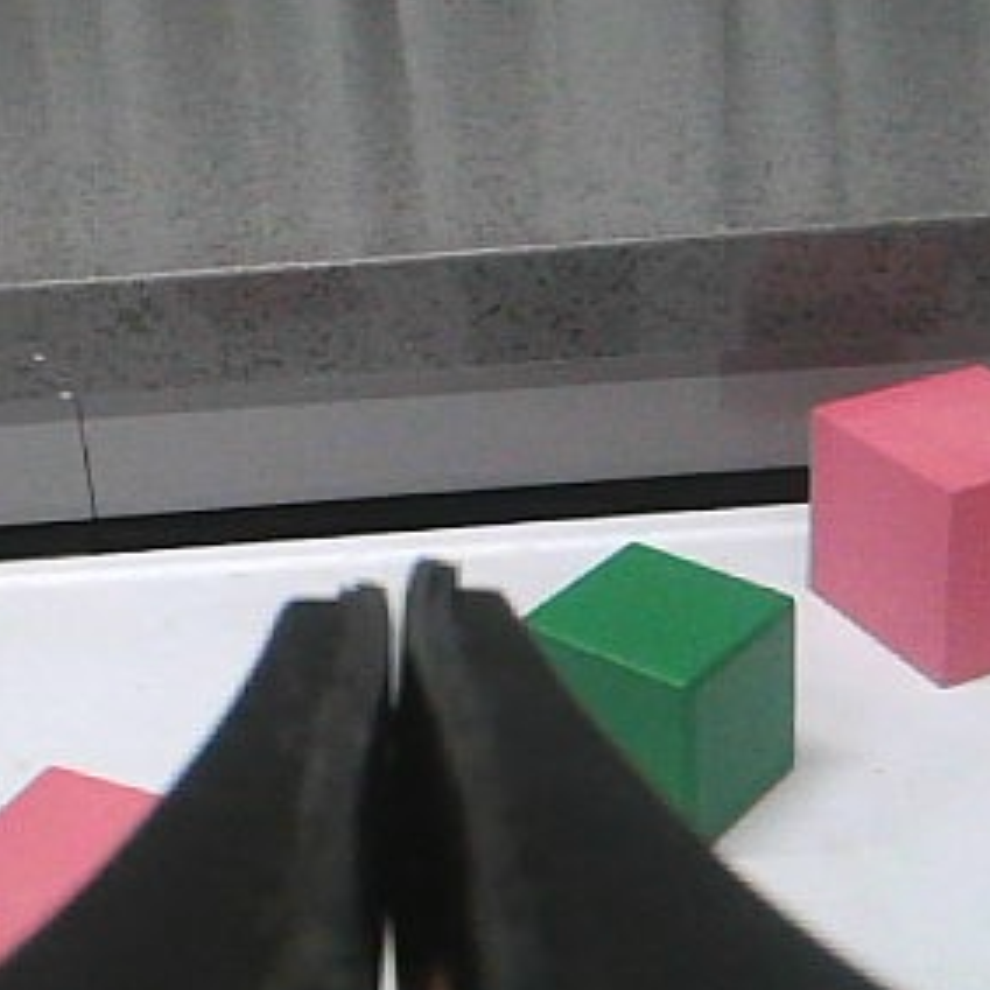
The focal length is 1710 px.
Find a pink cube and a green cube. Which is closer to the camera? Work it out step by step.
Pink cube: pixel (967, 498), depth ≈ 43.8 cm
Green cube: pixel (673, 648), depth ≈ 39.7 cm
Comparison: 39.7 < 43.8
Closer: green cube
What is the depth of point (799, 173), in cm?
57.5
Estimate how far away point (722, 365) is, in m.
0.54
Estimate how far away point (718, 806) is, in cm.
40.3
